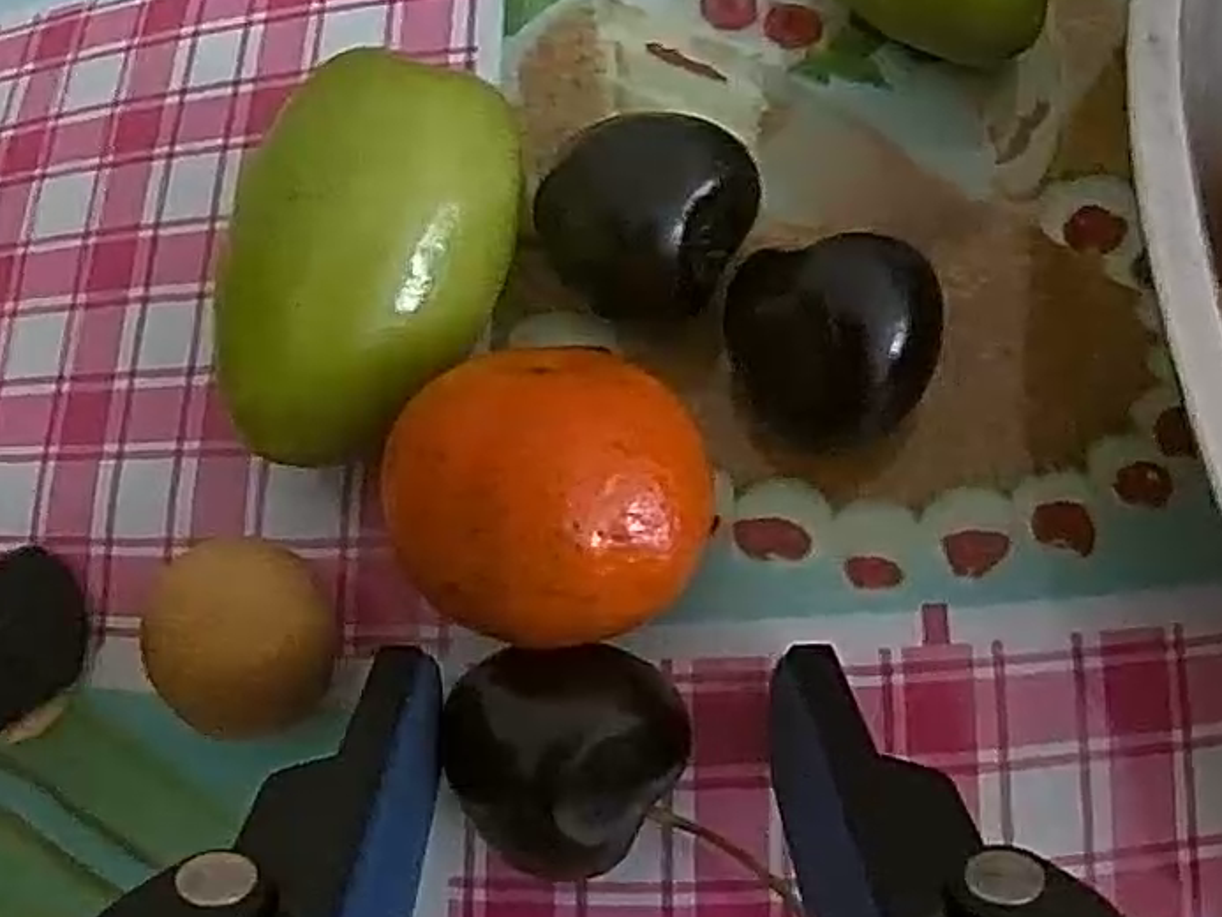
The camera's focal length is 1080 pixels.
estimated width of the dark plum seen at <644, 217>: 25 millimetres
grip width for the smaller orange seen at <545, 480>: 36 millimetres
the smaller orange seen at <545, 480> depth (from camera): 111 millimetres
